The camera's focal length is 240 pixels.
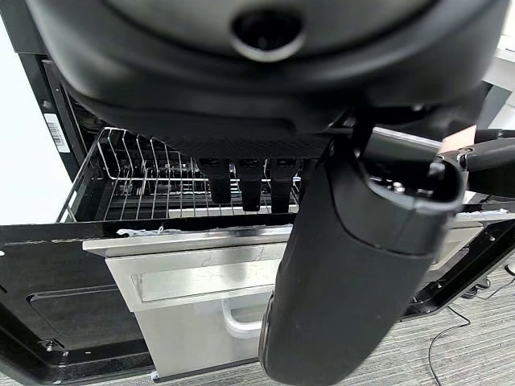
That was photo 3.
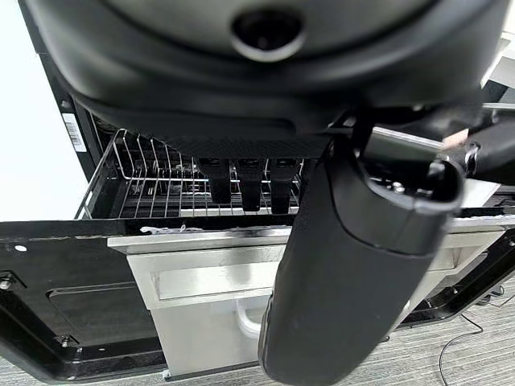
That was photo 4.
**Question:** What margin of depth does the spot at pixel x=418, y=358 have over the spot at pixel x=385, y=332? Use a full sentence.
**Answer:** The additional distance from the camera to the spot at pixel x=418, y=358, beyond the spot at pixel x=385, y=332, is 67.3cm.

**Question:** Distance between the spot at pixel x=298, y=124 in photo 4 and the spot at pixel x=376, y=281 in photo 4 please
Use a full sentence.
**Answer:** Measured point to point, the spot at pixel x=298, y=124 in photo 4 and the spot at pixel x=376, y=281 in photo 4 are 5.0cm apart.

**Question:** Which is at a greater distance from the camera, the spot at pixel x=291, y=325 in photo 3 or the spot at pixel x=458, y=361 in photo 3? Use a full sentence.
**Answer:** Of the spot at pixel x=291, y=325 in photo 3 and the spot at pixel x=458, y=361 in photo 3, the one sitting further away is the spot at pixel x=458, y=361 in photo 3.

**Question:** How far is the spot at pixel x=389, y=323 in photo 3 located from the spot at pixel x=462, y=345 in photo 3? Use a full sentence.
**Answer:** The distance separating the spot at pixel x=389, y=323 in photo 3 and the spot at pixel x=462, y=345 in photo 3 is roughly 100.9cm.

